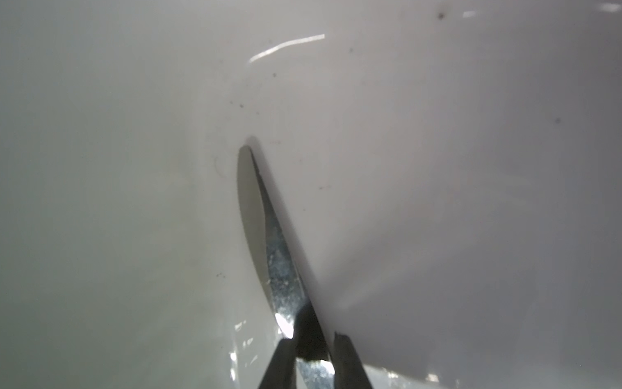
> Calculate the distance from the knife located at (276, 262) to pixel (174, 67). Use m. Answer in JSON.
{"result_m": 0.072}
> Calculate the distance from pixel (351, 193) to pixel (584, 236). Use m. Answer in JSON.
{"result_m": 0.062}
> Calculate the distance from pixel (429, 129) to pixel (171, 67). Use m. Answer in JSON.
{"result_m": 0.085}
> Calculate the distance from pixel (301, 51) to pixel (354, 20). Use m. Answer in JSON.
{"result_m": 0.016}
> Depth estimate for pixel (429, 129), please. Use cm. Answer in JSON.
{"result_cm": 7.7}
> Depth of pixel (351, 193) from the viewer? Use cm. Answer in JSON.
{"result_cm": 8.8}
